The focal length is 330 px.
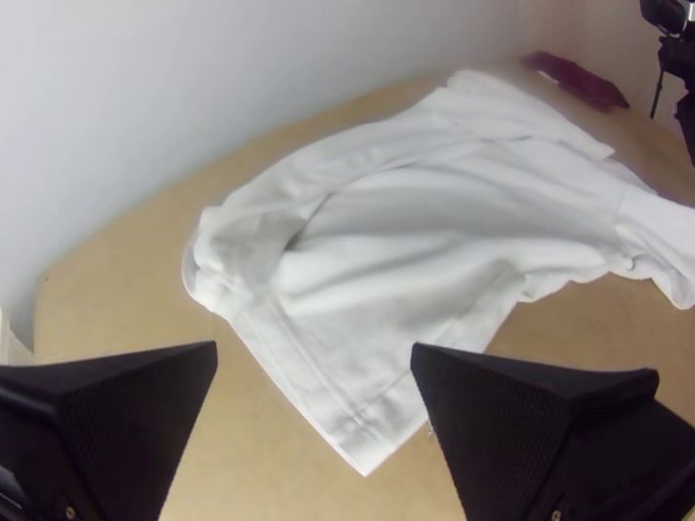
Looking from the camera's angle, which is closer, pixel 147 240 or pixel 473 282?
pixel 473 282

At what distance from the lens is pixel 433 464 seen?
0.583ft

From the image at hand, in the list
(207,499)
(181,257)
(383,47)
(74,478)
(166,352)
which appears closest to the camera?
(74,478)

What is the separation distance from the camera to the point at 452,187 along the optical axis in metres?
0.345

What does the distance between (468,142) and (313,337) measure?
0.995 feet

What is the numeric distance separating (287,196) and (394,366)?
0.182m

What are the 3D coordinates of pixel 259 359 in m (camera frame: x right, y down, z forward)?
(-0.066, 0.075, 0.239)

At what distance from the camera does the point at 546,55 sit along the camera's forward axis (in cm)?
62.2

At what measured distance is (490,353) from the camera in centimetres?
22.3

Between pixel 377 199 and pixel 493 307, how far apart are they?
6.51 inches

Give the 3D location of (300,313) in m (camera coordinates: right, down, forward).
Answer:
(-0.037, 0.042, 0.264)

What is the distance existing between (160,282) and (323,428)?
0.725 ft

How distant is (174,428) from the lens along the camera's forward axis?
7.2 cm

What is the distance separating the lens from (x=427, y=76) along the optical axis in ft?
1.969

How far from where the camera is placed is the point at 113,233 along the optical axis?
0.367m

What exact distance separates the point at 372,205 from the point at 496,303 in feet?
0.522

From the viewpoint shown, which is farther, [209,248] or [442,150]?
[442,150]

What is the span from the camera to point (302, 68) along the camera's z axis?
1.799 feet

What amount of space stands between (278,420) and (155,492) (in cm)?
15.7

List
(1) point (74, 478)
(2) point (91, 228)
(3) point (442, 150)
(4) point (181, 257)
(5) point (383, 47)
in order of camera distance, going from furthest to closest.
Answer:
(5) point (383, 47) → (2) point (91, 228) → (3) point (442, 150) → (4) point (181, 257) → (1) point (74, 478)

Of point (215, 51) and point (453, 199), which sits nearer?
point (453, 199)

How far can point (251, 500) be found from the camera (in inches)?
6.62

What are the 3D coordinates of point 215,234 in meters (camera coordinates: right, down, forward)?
(-0.105, -0.021, 0.251)
